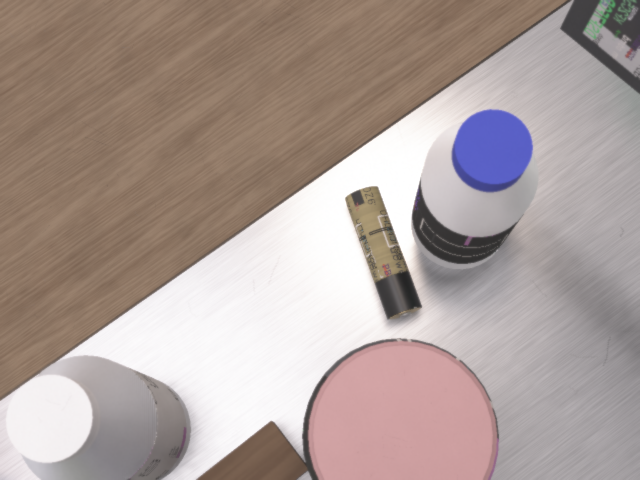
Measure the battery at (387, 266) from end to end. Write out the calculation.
Actual span ≈ 6.6 cm
Edges: (359, 189), (406, 316)
Span in pixels = sqrt((406 - 359)^2 + (316 - 189)^2) = 135 px
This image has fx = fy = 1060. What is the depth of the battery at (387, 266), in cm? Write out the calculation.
Distance = focal length * actual span / span in pixels = 1060 * 6.6 / 135 = 51.8 cm
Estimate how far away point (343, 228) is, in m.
0.54
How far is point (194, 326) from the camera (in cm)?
52.9
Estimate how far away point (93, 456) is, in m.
0.39
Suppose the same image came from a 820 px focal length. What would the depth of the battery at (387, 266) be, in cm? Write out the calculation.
Distance = focal length * actual span / span in pixels = 820 * 6.6 / 135 = 40.1 cm
